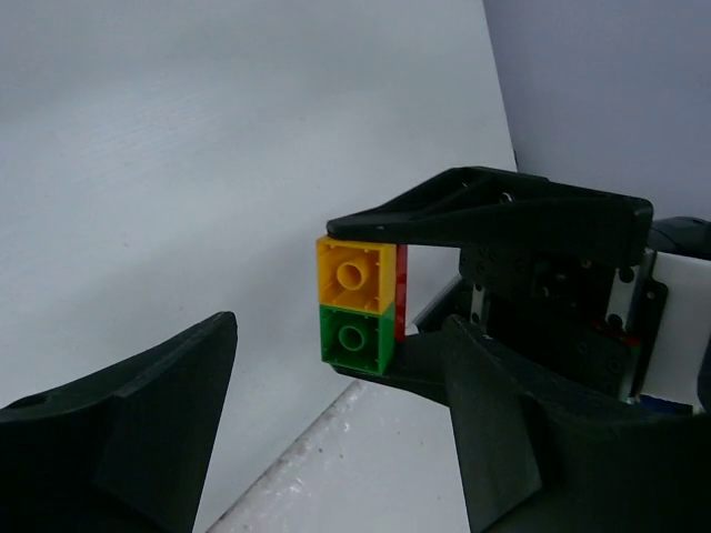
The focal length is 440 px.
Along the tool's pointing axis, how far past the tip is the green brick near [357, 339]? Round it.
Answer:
The green brick near [357, 339]: 1 in.
